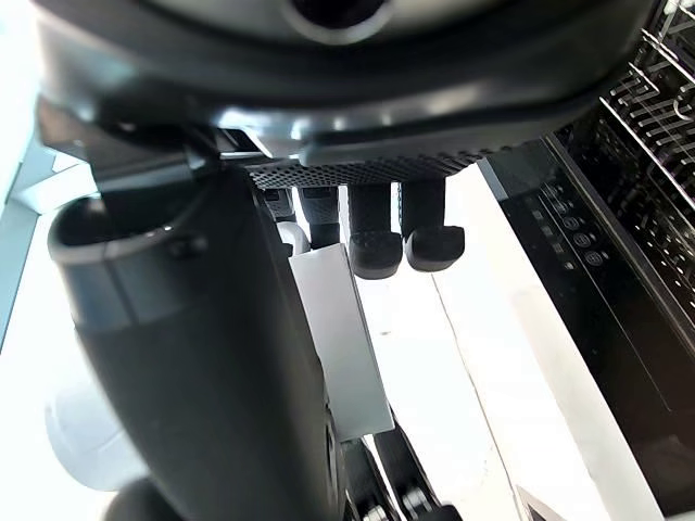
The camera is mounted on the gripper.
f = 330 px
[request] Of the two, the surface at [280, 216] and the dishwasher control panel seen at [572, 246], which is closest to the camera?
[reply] the surface at [280, 216]
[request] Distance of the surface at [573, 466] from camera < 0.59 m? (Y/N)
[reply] Y
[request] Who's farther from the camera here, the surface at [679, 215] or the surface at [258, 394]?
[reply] the surface at [679, 215]
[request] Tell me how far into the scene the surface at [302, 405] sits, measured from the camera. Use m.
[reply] ~0.068 m
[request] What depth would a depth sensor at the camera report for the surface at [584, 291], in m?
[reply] ~0.355 m
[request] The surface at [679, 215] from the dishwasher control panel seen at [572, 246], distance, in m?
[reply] ~0.156 m
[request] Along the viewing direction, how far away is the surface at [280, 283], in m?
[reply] ~0.063 m
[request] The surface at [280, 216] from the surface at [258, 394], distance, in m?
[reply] ~0.087 m
